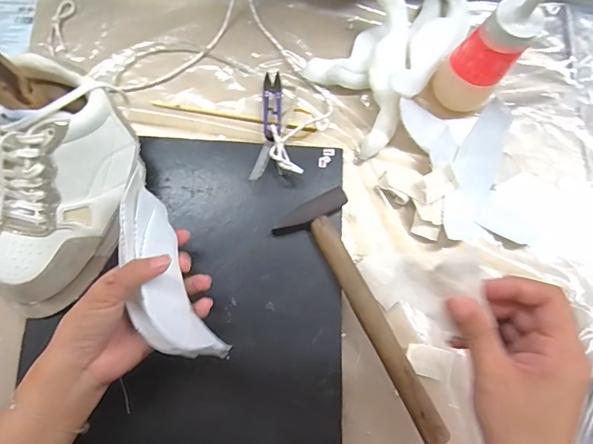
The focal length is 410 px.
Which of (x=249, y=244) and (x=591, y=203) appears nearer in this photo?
(x=249, y=244)

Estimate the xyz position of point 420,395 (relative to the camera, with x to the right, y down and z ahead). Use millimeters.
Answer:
(112, 159, 384)

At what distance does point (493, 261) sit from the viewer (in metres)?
0.465

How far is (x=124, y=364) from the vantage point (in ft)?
1.038

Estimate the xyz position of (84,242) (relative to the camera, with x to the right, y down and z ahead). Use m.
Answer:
(-0.193, 0.018, 0.364)

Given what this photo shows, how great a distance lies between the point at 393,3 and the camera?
0.468 metres

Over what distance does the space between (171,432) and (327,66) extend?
1.351 feet

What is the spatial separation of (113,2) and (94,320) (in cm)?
40.3

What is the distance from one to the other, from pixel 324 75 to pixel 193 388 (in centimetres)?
36.0

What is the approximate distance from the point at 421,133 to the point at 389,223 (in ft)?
0.337

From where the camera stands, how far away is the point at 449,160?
1.514ft

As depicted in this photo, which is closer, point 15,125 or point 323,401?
point 15,125

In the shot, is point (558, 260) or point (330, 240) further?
point (558, 260)

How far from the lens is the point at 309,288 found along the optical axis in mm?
409

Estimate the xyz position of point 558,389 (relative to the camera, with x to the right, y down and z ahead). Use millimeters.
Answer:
(146, 94, 240)

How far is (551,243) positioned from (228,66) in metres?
0.418

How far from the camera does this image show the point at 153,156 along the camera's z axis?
1.410ft

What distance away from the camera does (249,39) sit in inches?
19.70

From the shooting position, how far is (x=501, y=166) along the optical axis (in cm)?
46.1

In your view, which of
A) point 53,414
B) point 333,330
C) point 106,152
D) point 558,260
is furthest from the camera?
point 558,260

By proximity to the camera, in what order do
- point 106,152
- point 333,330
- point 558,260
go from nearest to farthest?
point 106,152
point 333,330
point 558,260

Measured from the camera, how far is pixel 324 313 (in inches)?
16.01

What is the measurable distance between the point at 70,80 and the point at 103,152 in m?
0.064
